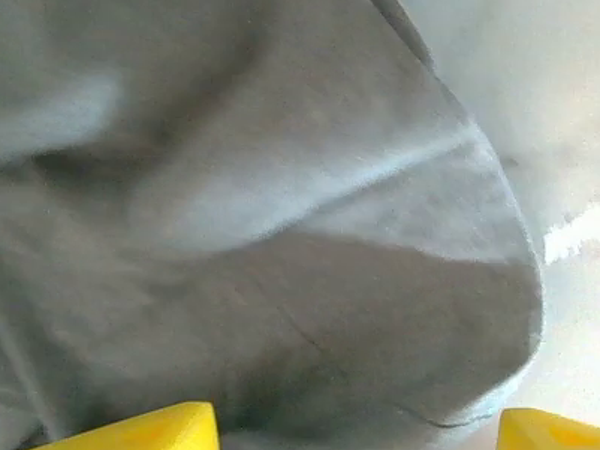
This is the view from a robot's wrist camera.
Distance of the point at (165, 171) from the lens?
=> 14.0 cm
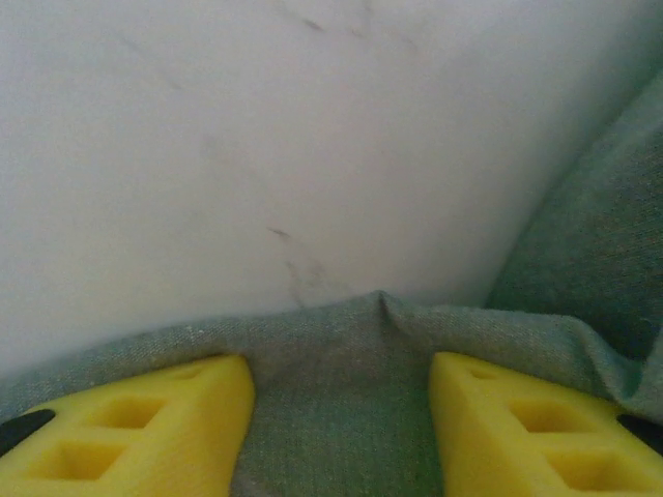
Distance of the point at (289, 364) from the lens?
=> 8.6 cm
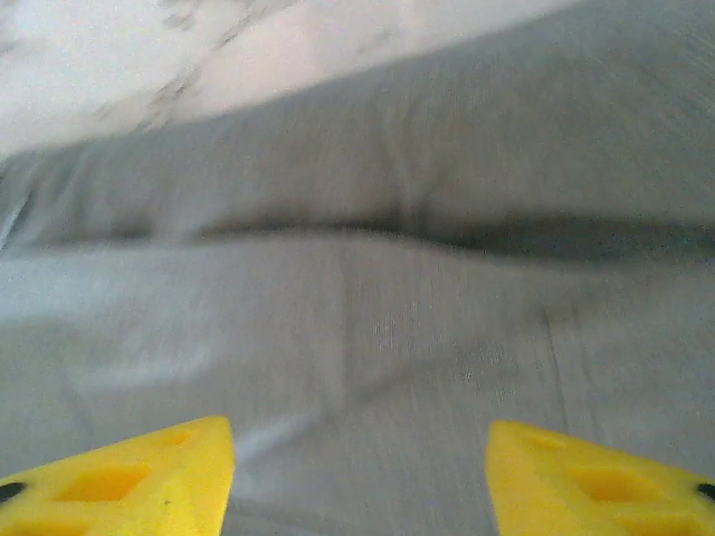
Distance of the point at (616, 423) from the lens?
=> 11.6 cm
